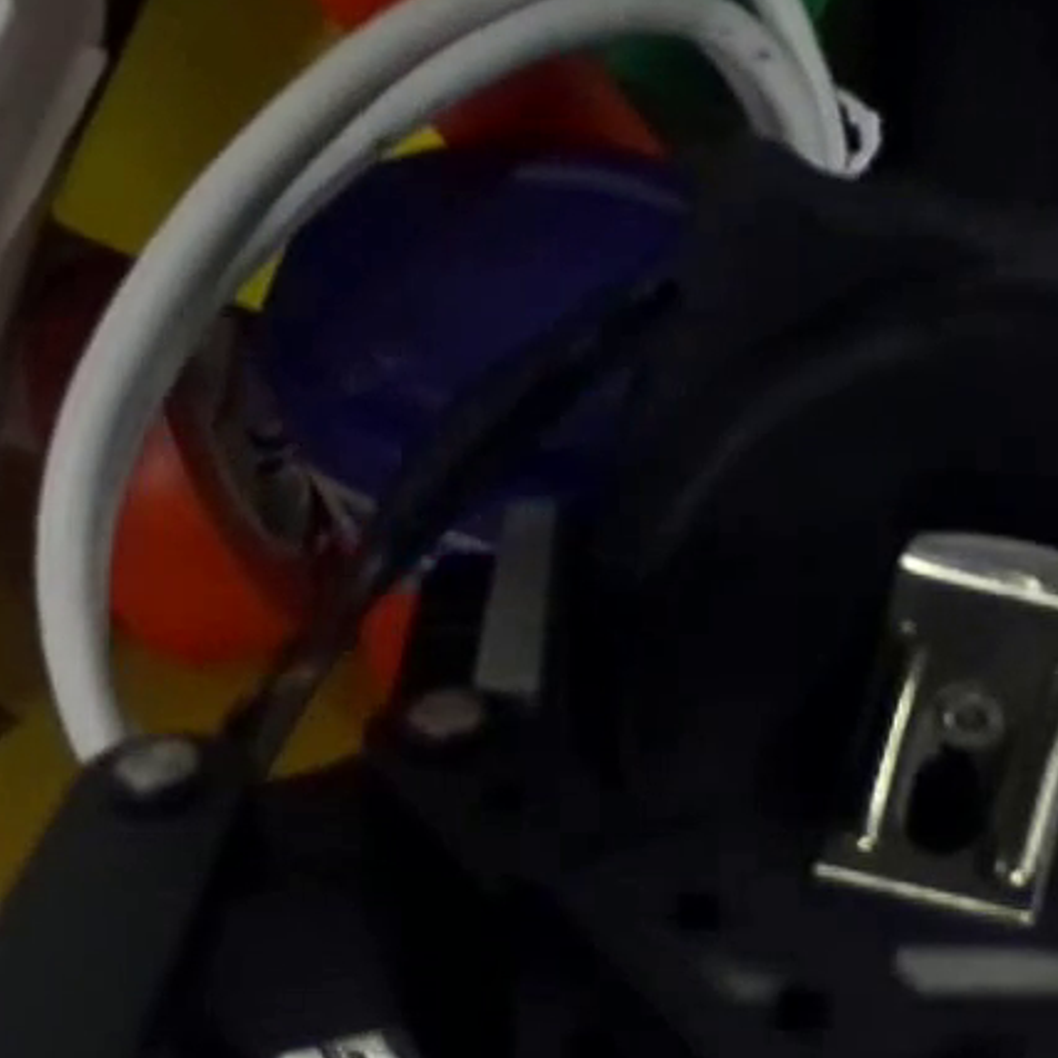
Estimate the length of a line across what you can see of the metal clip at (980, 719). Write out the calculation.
Real size ≈ 3.2 cm
Edges: (929, 906), (1029, 543)
Size in the image = sqrt((1029 - 929)^2 + (906 - 543)^2) = 377 px
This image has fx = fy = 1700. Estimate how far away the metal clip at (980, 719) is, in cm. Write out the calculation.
Depth = focal length * real size / size in the image = 1700 * 3.2 / 377 = 14.4 cm
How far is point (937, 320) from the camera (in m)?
0.132
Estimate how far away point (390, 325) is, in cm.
19.8
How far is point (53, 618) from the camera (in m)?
0.176
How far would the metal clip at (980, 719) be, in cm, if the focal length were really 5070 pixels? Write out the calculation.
Depth = focal length * real size / size in the image = 5070 * 3.2 / 377 = 43.0 cm
